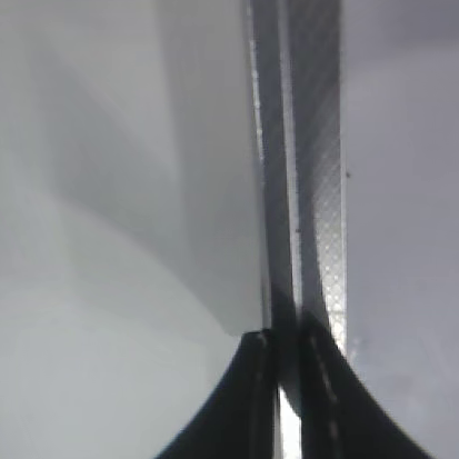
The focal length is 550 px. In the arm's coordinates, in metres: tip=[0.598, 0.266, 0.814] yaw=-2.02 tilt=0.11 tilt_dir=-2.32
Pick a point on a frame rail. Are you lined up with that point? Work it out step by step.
Frame rail: at (311, 147)
Where the gripper would land: (277, 321)
Gap right in the image ≈ 0.007 m
Gap up in the image ≈ 0.049 m
Image right, in the arm's axes = (cos(yaw), sin(yaw)) = (cos(-2.02), sin(-2.02)) = (-0.434, -0.901)
Image up, in the arm's axes = (-sin(yaw), cos(yaw)) = (0.901, -0.434)
Move = gap right * image right + gap up * image up = 0.007 * (-0.434, -0.901) + 0.049 * (0.901, -0.434) = (0.041, -0.028) m
New position = tip + move = (0.598, 0.266) + (0.041, -0.028) = (0.639, 0.238) m
Length of the move = sqrt(0.041^2 + (-0.028)^2) = 0.050 m
Lined up (within 0.02 m)? 0.050 >= 0.02, so no
